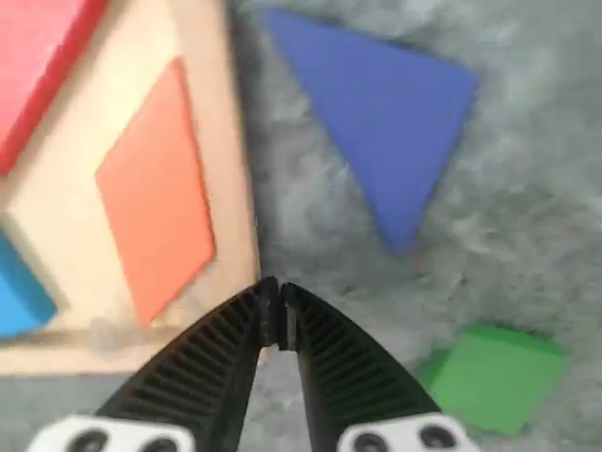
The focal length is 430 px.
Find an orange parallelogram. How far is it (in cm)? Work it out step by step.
Position in the image: (155, 201)
Endpoints: (102, 201), (202, 183)
Apparent span = sqrt((202 - 102)**2 + (201 - 183)**2) = 102 px
True span ~ 2.9 cm
Depth = focal length * true span / apparent span = 430 * 2.9 / 102 = 12.2 cm
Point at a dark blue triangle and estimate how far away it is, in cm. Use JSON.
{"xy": [386, 104], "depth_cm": 10.2}
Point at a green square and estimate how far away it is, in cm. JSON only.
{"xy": [494, 378], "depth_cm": 13.5}
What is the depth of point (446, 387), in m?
0.138
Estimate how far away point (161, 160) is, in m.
0.110
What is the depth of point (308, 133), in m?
0.109
